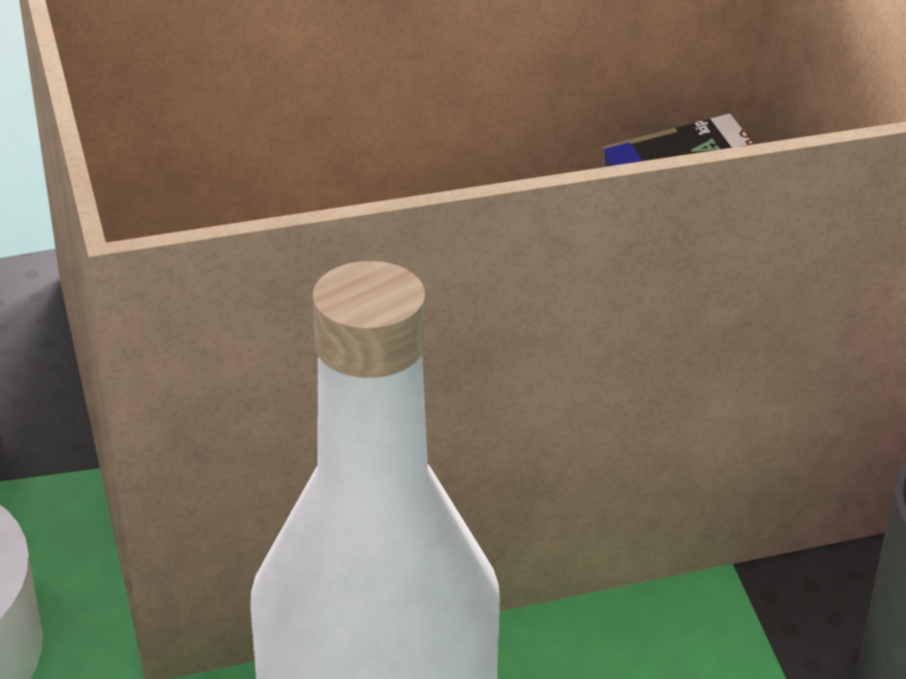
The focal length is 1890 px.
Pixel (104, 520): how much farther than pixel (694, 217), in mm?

147 mm

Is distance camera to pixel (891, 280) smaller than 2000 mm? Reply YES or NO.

YES

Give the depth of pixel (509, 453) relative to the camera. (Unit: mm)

773 mm

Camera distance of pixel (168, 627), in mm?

778 mm

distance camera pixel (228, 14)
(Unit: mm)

947 mm

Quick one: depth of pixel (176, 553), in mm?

755 mm

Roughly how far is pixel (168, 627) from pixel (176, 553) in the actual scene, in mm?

41 mm

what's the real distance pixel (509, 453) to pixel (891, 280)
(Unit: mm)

172 mm

